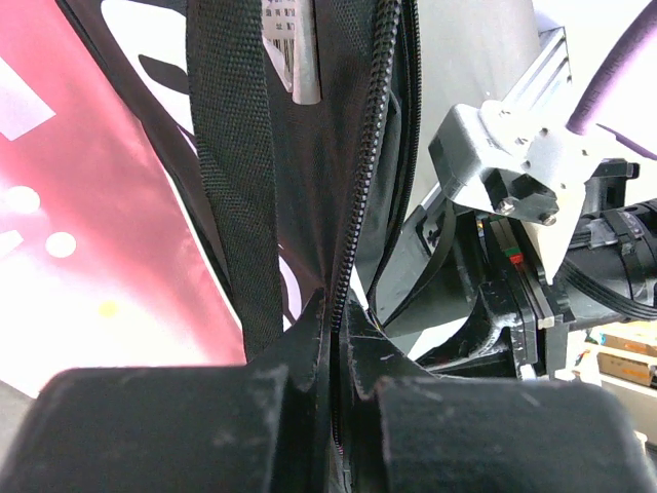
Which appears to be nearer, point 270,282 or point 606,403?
point 606,403

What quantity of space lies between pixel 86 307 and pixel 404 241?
0.925ft

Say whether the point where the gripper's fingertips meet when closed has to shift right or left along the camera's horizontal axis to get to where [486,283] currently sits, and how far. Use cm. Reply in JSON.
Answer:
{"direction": "right", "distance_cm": 6.9}

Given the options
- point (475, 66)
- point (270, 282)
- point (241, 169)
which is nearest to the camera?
point (241, 169)

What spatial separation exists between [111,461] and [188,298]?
216 millimetres

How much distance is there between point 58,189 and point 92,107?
0.045 m

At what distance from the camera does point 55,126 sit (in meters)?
0.182

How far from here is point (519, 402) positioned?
0.032 metres

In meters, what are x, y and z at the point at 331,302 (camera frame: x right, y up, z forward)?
(-0.001, -0.017, 0.123)

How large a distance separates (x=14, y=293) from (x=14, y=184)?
0.159 ft

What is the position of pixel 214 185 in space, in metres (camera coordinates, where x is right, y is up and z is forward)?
(-0.036, 0.019, 0.120)

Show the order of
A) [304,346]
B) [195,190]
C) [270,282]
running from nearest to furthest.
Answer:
1. [304,346]
2. [270,282]
3. [195,190]

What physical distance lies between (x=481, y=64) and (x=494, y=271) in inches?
13.73

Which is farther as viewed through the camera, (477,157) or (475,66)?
(475,66)

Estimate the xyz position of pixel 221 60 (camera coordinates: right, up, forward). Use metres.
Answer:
(-0.028, 0.046, 0.098)

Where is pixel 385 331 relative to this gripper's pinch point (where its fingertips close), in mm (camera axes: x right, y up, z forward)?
(35, -40, 133)

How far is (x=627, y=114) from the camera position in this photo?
59.8 cm

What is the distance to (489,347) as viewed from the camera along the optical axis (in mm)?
192

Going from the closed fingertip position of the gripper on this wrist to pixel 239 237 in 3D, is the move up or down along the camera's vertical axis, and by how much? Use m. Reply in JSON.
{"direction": "up", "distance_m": 0.022}

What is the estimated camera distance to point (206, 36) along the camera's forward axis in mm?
97

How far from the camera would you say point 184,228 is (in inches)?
9.24

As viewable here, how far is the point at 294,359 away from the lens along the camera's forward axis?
8.4 centimetres

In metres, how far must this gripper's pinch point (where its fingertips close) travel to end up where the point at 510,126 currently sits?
0.095

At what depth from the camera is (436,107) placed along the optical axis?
408 millimetres

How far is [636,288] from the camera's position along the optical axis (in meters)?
0.187

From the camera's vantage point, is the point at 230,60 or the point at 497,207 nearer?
the point at 230,60

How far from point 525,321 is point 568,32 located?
586 millimetres
